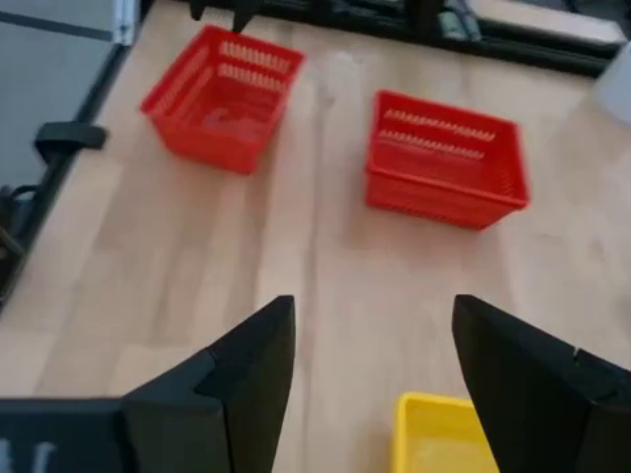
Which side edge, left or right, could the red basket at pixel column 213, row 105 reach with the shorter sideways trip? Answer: Left.
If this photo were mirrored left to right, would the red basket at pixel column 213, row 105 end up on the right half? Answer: Yes.
